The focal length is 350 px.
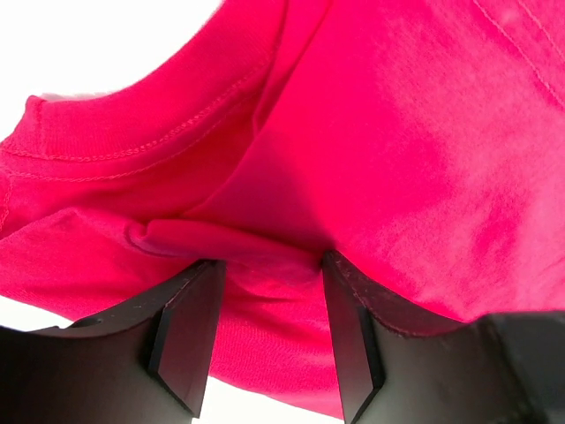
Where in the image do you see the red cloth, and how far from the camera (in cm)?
(397, 132), 13.1 cm

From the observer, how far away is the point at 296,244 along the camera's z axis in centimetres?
14.7

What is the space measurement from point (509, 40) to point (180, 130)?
12.2cm

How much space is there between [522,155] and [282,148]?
10.2 cm

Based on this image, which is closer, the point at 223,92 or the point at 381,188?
the point at 223,92

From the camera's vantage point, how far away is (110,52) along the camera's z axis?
4.35 inches

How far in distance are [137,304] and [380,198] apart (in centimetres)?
9.9

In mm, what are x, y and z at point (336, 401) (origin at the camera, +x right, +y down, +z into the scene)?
(28, 101, 188)

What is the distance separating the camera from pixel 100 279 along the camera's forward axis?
0.142m

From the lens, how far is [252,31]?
0.355 ft

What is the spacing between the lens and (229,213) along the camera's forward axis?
0.445ft

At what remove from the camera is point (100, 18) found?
0.106 m

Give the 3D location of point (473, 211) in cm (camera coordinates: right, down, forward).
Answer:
(8.4, -0.2, 15.3)

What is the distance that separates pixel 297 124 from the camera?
0.407 feet

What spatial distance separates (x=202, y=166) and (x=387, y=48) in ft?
0.253

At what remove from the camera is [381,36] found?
116mm

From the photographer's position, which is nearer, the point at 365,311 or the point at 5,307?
the point at 365,311
